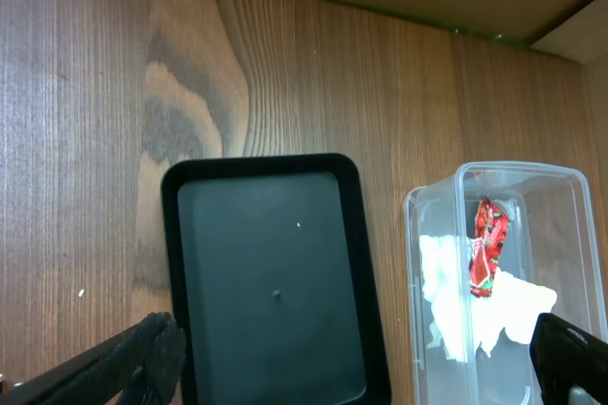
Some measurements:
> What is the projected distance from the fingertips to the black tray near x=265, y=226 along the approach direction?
10.2 inches.
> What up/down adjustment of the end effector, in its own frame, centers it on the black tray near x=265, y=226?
Down by 4.6 inches.
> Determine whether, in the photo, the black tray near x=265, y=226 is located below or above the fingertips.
Above.
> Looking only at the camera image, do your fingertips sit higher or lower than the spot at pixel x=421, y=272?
Lower.
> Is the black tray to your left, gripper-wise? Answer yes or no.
Yes.
